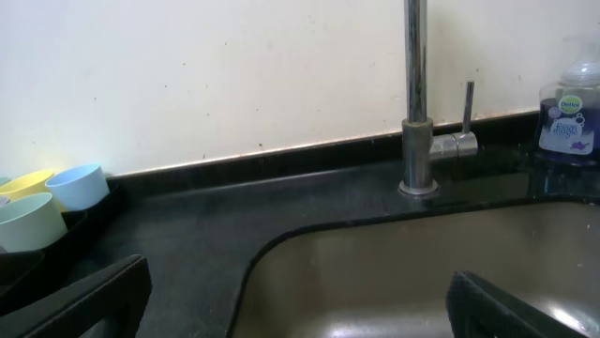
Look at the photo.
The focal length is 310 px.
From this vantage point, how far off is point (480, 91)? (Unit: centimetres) 47 cm
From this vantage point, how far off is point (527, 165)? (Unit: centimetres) 43 cm
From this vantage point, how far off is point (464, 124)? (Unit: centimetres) 39 cm
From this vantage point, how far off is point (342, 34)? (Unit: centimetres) 45 cm
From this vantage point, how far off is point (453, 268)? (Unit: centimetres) 41 cm
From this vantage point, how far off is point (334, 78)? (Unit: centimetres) 47 cm
